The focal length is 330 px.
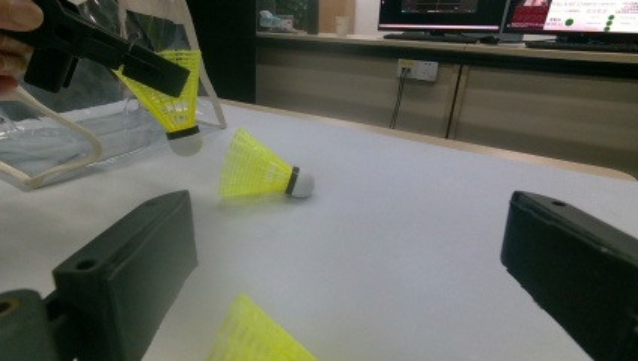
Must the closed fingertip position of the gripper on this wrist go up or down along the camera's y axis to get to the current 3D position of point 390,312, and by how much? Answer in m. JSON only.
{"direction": "down", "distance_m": 0.066}

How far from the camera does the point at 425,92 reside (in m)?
1.492

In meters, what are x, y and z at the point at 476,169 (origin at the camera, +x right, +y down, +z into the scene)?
(0.180, -0.013, 0.369)

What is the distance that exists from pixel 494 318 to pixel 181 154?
247mm

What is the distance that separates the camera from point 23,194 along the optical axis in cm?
28.8

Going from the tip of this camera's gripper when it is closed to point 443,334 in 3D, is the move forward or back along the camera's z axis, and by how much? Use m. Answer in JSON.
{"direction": "forward", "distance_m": 0.059}

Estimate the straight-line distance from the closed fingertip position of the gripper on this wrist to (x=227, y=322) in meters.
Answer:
0.108

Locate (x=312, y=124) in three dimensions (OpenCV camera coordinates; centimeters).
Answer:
(-0.9, -8.9, 50.8)

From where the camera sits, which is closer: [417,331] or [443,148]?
[417,331]

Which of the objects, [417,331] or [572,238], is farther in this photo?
[417,331]

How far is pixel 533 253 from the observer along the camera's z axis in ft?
0.255

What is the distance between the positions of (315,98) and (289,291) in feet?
5.328

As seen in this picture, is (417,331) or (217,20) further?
(217,20)

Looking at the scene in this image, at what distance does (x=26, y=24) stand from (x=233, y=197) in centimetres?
17.5

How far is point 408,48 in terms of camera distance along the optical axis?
143.1 cm

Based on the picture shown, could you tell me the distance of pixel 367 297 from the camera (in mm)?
193

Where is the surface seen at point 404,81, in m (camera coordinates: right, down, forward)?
(0.400, -0.460, 1.512)

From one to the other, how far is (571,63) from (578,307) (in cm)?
154.6

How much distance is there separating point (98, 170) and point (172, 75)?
0.584ft

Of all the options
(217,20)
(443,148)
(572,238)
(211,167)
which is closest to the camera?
(572,238)

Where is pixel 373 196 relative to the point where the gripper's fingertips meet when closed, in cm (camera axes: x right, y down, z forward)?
(4.3, 0.6, 19.2)

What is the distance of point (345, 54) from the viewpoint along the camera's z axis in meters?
1.576

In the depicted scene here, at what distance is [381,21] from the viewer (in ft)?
5.670

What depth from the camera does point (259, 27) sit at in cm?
178.0

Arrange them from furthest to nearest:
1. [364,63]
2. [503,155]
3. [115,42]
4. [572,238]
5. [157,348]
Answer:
[364,63] → [503,155] → [115,42] → [157,348] → [572,238]

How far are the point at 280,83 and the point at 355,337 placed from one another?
68.96 inches

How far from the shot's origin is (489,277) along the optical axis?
21.1cm
